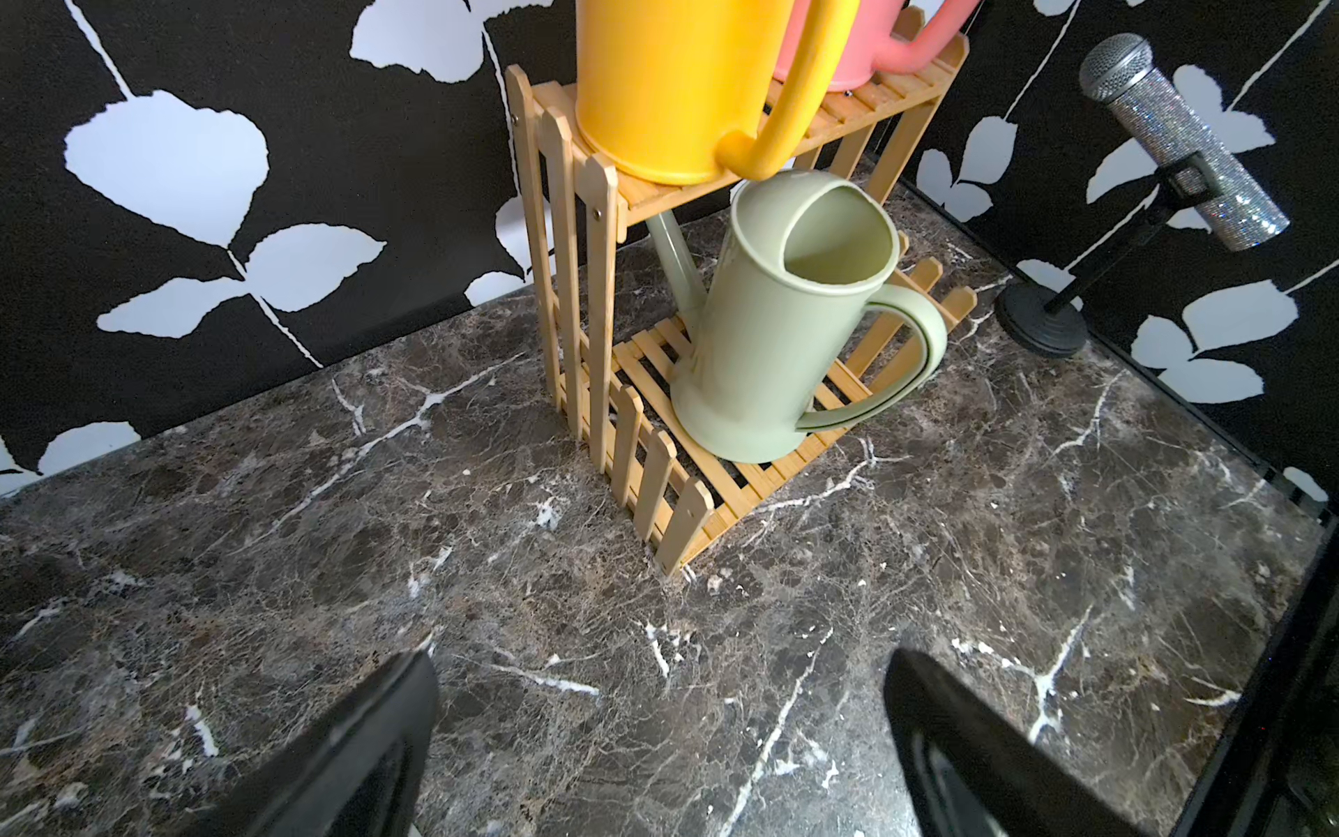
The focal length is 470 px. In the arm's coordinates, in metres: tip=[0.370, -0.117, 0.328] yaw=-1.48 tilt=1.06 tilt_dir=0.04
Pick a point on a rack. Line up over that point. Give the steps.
Rack: pixel (685, 507)
Going straight down, the gripper lands at: (619, 720)
Gap right in the picture: about 0.033 m
Gap up in the picture: about 0.102 m
Picture right, in the arm's axes = (cos(yaw), sin(yaw)) = (cos(-1.48), sin(-1.48)) = (0.091, -0.996)
Picture up, in the arm's axes = (-sin(yaw), cos(yaw)) = (0.996, 0.091)
Move = gap right * picture right + gap up * picture up = 0.033 * (0.091, -0.996) + 0.102 * (0.996, 0.091) = (0.105, -0.024) m
Goal = tip + move = (0.370, -0.117) + (0.105, -0.024) = (0.475, -0.141) m
Distance to move = sqrt(0.105^2 + (-0.024)^2) = 0.108 m
Lined up before moving (within 0.02 m)? 0.108 >= 0.02, so no
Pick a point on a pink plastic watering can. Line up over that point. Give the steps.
Pink plastic watering can: pixel (876, 50)
Going straight down, the gripper lands at: (619, 720)
Gap right in the picture: about 0.124 m
Gap up in the picture: about 0.290 m
Picture right, in the arm's axes = (cos(yaw), sin(yaw)) = (cos(-1.48), sin(-1.48)) = (0.091, -0.996)
Picture up, in the arm's axes = (-sin(yaw), cos(yaw)) = (0.996, 0.091)
Move = gap right * picture right + gap up * picture up = 0.124 * (0.091, -0.996) + 0.290 * (0.996, 0.091) = (0.300, -0.097) m
Goal = tip + move = (0.370, -0.117) + (0.300, -0.097) = (0.670, -0.214) m
Distance to move = sqrt(0.300^2 + (-0.097)^2) = 0.315 m
Lined up before moving (within 0.02 m)? 0.315 >= 0.02, so no
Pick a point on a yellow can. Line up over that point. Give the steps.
Yellow can: pixel (676, 62)
Going straight down, the gripper lands at: (619, 720)
Gap right in the picture: about 0.006 m
Gap up in the picture: about 0.198 m
Picture right, in the arm's axes = (cos(yaw), sin(yaw)) = (cos(-1.48), sin(-1.48)) = (0.091, -0.996)
Picture up, in the arm's axes = (-sin(yaw), cos(yaw)) = (0.996, 0.091)
Move = gap right * picture right + gap up * picture up = 0.006 * (0.091, -0.996) + 0.198 * (0.996, 0.091) = (0.198, 0.012) m
Goal = tip + move = (0.370, -0.117) + (0.198, 0.012) = (0.568, -0.105) m
Distance to move = sqrt(0.198^2 + 0.012^2) = 0.198 m
Lined up before moving (within 0.02 m)? 0.198 >= 0.02, so no
